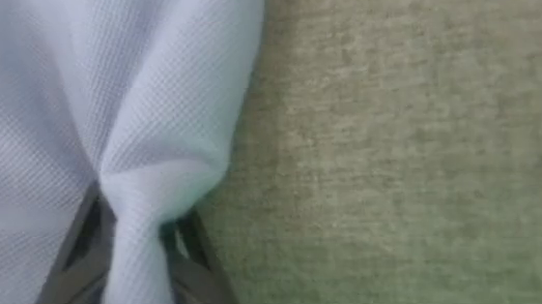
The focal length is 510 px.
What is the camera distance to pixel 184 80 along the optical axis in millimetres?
89

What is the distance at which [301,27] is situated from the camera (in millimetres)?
109

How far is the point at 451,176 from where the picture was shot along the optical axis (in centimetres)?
9.9

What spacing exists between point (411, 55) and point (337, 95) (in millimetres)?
15

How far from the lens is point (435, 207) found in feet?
0.323

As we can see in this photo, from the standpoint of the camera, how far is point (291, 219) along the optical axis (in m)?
0.103

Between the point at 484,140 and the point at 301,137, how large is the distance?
0.101ft

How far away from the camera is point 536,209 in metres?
0.095

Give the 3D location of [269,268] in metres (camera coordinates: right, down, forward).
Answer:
(-0.001, 0.022, 0.102)

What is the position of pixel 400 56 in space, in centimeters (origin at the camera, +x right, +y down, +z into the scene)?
(2.3, -1.8, 10.4)

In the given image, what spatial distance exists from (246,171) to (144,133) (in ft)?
0.094

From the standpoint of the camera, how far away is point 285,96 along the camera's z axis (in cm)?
10.8

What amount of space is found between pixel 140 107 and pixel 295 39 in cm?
3.9

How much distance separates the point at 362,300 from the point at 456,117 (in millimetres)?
36

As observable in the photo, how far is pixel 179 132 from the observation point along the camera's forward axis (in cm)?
8.6

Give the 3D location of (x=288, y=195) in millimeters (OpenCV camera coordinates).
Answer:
(3, 9, 104)

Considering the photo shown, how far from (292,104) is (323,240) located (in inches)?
1.07

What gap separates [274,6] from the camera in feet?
0.366
